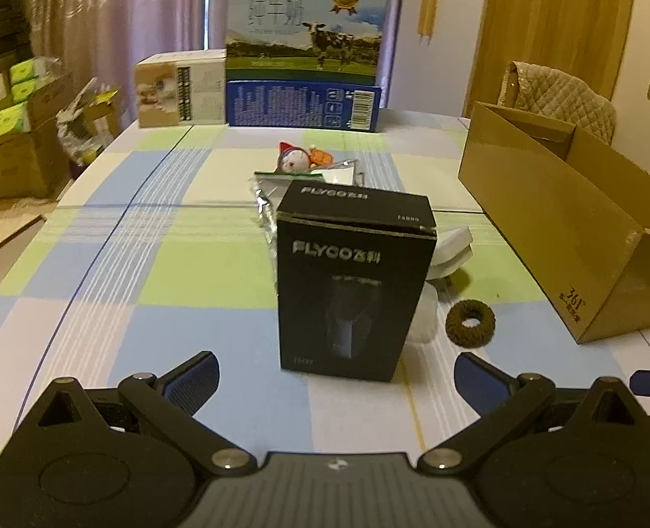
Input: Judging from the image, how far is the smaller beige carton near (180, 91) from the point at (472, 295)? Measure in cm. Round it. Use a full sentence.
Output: distance from the smaller beige carton near (180, 91) to the point at (472, 295) is roughly 60 cm
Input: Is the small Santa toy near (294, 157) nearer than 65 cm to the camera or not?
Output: yes
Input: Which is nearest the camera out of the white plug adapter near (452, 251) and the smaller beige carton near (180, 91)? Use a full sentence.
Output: In the depth comparison of the white plug adapter near (452, 251) and the smaller beige carton near (180, 91), the closer one is the white plug adapter.
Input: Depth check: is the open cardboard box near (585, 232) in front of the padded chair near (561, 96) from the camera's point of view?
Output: yes
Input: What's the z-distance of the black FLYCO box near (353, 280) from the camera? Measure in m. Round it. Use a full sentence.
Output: From the lens, the black FLYCO box near (353, 280) is about 0.19 m away.
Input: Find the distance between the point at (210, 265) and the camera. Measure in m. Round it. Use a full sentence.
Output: Along the camera's viewing axis, the point at (210, 265) is 0.34 m out.
